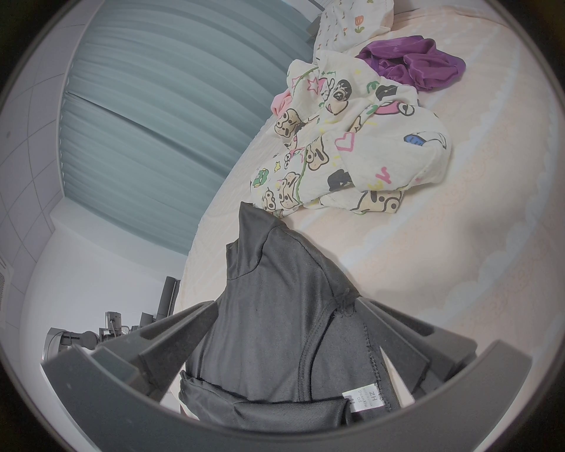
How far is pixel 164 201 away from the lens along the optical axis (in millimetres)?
1575

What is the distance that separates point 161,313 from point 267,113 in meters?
2.674

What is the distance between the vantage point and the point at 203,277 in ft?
1.686

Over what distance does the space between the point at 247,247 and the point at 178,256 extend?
104.43 inches

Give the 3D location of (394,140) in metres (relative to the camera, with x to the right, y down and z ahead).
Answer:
(0.076, -0.058, 0.080)

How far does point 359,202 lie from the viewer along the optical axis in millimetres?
124

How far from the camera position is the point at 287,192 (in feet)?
0.607

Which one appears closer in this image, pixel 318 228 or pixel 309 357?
pixel 309 357

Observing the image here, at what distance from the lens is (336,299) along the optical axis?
11.3 cm

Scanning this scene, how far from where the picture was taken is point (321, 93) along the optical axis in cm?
15.9

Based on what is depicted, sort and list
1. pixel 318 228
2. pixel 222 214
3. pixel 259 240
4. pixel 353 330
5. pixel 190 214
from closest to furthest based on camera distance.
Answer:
pixel 353 330 < pixel 318 228 < pixel 259 240 < pixel 222 214 < pixel 190 214

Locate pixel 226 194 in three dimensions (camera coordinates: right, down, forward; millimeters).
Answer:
(-296, -167, 773)

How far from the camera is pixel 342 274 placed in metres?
0.121

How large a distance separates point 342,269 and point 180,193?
6.320 feet

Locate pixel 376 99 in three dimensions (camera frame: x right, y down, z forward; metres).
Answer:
(0.085, -0.114, 0.099)

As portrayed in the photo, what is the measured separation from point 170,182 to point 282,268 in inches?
72.65

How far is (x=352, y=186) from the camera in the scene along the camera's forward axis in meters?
0.124

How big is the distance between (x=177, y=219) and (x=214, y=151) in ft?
3.687

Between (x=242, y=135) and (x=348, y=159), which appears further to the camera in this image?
(x=242, y=135)

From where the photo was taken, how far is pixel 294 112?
0.628ft

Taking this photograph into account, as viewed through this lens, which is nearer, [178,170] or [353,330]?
[353,330]

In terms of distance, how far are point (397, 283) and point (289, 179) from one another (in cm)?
15.7

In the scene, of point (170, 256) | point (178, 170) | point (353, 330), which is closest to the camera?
point (353, 330)
